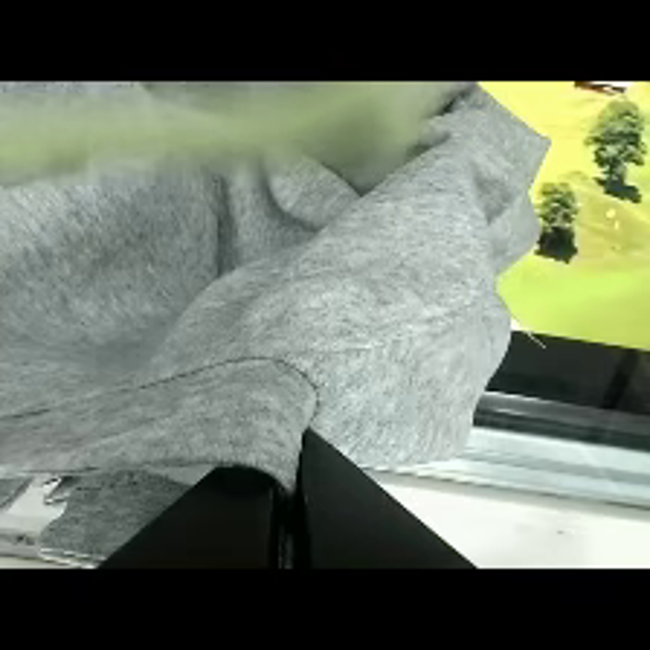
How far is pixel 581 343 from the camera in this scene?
39.5 cm

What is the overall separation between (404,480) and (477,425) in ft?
0.189

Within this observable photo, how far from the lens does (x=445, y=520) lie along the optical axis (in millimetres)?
436

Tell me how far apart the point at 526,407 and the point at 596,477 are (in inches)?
2.66

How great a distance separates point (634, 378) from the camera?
1.313 ft

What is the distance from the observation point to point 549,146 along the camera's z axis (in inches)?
14.23

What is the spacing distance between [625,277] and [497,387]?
0.310ft

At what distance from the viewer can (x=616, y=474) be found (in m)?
0.421

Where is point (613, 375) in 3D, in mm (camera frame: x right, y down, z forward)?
(200, 9, 401)

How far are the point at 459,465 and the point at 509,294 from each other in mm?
113

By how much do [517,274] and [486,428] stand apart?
0.320 feet

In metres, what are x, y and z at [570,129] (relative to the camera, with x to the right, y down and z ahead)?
(0.155, -0.125, 0.359)

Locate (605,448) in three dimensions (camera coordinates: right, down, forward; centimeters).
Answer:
(20.2, 5.5, 41.6)

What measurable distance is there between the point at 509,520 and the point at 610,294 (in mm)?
156

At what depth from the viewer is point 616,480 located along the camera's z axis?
16.64 inches

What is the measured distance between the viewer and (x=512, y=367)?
0.402m

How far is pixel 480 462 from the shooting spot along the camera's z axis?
42.3cm

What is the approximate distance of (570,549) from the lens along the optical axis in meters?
0.439
